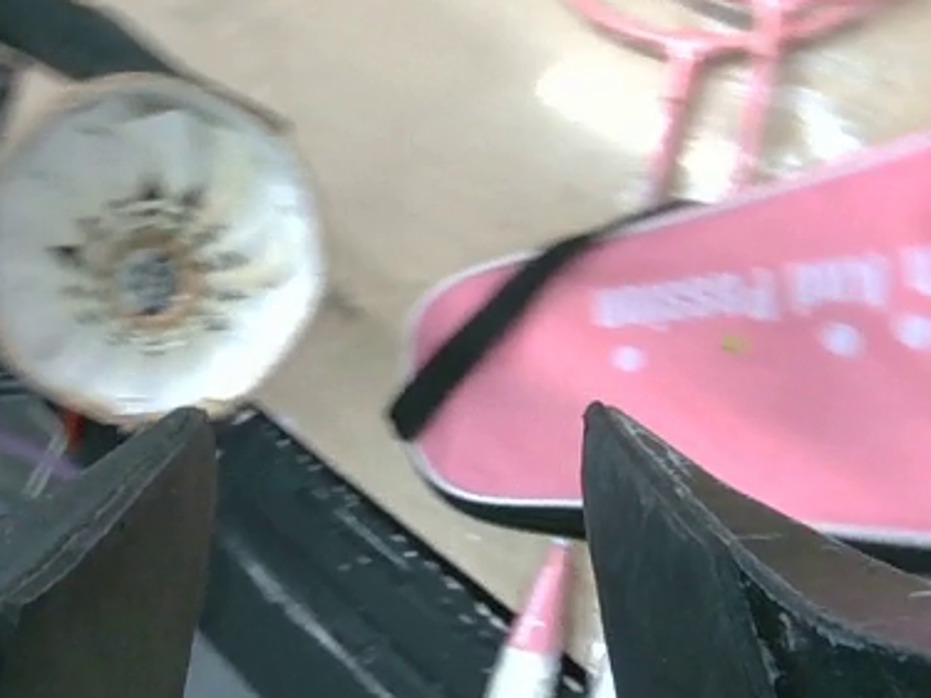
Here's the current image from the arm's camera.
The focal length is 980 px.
[request] From the camera's view, to reach the white shuttlecock, which way must the pink bag at (912, 344) travel horizontally?
[reply] left
[request] Does the white shuttlecock have a width above 4 cm? Write 1 for yes and 0 for no.
[reply] 1
[request] Does the pink bag at (912, 344) have to move farther from or closer to the camera to get to the white shuttlecock?
[reply] closer
